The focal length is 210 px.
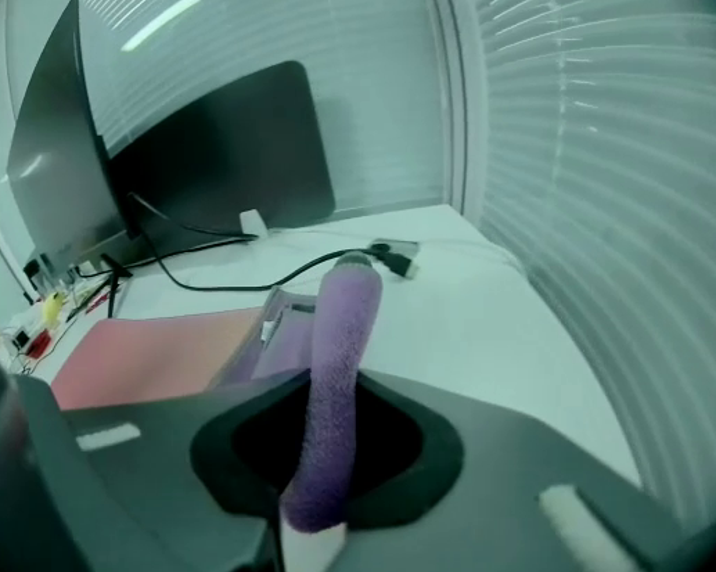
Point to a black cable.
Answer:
(229,288)

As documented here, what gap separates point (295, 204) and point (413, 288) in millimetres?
241

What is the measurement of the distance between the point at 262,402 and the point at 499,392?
0.145 m

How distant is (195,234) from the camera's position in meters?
0.356

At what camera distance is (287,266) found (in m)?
0.281

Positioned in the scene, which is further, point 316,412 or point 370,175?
point 370,175

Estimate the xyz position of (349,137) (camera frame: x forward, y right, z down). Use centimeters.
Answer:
(30.6, -1.0, -24.9)

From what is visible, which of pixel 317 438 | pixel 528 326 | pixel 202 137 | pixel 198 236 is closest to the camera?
pixel 317 438

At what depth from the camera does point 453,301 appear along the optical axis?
191mm

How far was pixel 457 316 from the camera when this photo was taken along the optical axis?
178 millimetres

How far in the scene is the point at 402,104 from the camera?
10.45 inches

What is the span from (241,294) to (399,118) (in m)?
0.359

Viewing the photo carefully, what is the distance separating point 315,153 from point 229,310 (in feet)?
0.824

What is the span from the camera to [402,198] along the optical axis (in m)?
0.376

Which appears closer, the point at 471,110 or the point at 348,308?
the point at 348,308

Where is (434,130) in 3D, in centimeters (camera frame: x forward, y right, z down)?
(29.2, 13.3, -25.5)

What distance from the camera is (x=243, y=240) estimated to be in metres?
0.370

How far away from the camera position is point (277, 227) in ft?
1.161
